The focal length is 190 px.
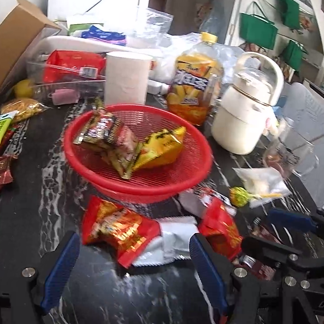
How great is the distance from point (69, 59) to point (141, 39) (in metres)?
0.306

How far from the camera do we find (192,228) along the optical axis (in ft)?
0.569

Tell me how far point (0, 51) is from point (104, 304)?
0.457m

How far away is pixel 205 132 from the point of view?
1.275 ft

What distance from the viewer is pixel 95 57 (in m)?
0.379

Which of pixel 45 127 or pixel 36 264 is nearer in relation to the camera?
pixel 36 264

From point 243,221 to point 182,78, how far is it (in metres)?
0.276

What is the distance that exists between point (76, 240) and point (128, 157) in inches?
5.94

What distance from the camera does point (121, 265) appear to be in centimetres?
15.9

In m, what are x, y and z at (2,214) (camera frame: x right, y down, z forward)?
(-0.185, 0.056, 0.156)

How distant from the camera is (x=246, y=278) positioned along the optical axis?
0.223 ft

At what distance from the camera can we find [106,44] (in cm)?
33.2

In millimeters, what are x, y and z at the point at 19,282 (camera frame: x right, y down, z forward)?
(-58, 49, 50)

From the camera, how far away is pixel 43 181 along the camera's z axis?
208 mm

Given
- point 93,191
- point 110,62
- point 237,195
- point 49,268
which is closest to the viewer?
point 49,268

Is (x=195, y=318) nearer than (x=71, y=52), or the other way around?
(x=195, y=318)

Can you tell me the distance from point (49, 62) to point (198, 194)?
16.66 inches

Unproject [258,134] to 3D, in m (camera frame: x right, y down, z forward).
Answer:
(0.180, -0.054, 0.317)

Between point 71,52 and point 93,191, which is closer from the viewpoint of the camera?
point 93,191

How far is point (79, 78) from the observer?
368 mm

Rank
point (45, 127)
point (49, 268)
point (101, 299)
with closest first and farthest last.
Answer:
point (49, 268), point (101, 299), point (45, 127)

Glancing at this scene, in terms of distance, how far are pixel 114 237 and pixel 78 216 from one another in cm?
6.3

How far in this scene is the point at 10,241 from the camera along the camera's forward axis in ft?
0.452
